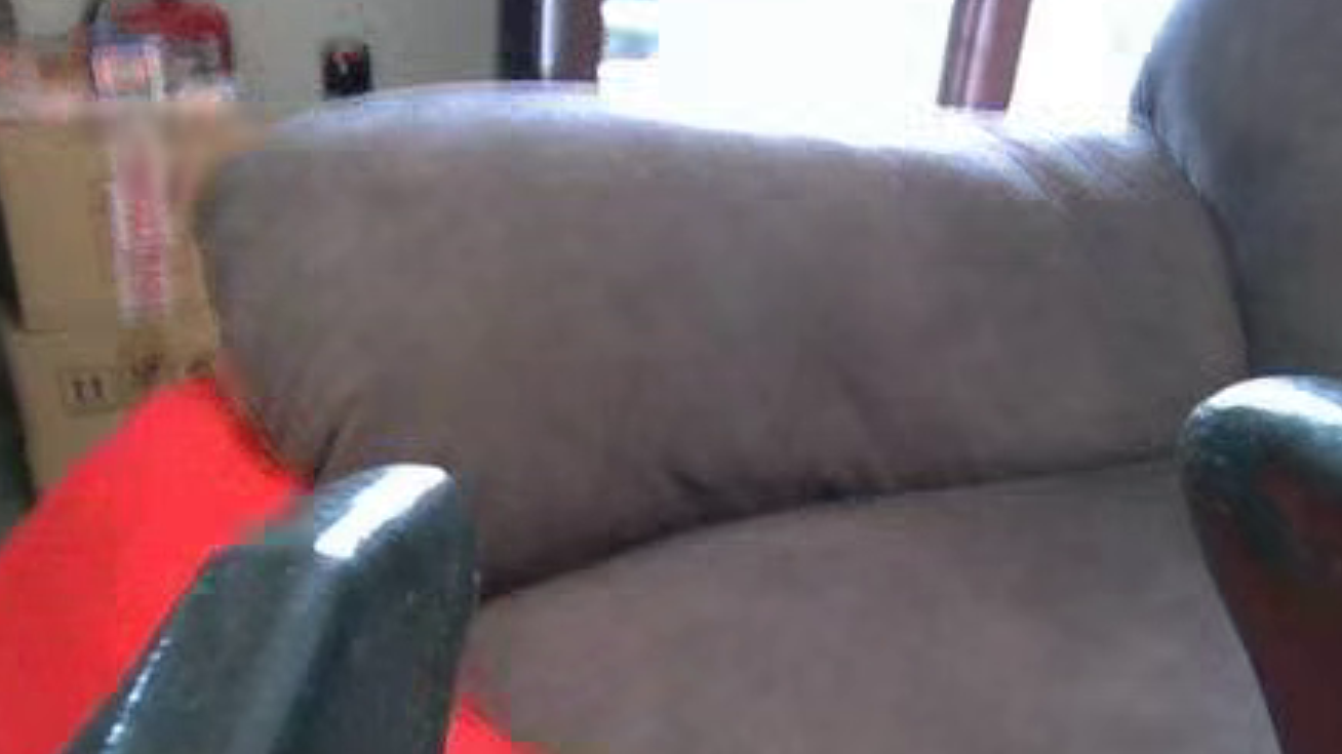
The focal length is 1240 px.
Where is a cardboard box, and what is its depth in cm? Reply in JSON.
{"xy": [103, 176], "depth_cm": 111.3}
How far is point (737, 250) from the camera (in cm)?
56.6
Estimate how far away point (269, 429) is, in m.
0.505
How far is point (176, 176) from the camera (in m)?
1.147
